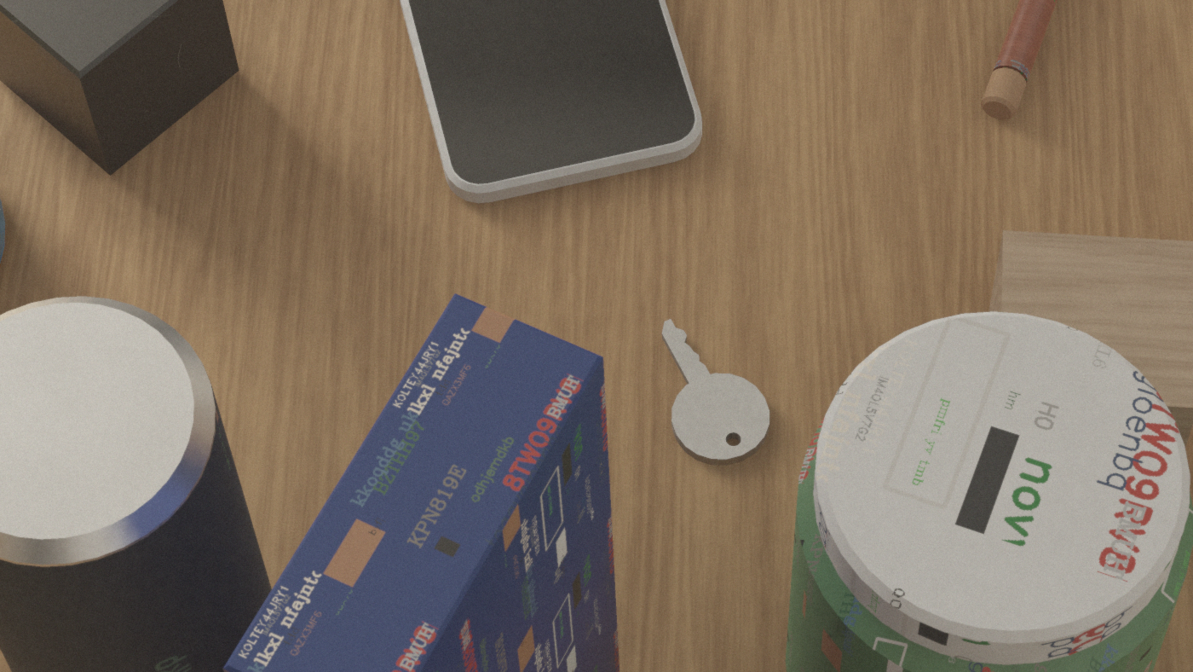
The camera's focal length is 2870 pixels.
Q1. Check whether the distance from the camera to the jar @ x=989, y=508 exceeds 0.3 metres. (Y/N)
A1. Y

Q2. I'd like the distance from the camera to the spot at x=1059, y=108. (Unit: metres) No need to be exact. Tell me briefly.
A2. 0.80 metres from the camera.

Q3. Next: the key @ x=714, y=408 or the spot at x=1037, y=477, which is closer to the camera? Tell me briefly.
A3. Going with the spot at x=1037, y=477.

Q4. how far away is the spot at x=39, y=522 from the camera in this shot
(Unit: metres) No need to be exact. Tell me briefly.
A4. Around 0.61 metres.

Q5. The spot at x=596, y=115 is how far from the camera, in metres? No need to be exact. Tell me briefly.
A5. About 0.79 metres.

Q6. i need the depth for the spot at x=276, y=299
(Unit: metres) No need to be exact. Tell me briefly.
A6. Roughly 0.78 metres.

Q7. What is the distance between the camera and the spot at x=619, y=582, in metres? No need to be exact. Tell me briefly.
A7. 0.73 metres from the camera.

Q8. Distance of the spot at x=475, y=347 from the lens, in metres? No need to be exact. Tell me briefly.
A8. Around 0.57 metres.

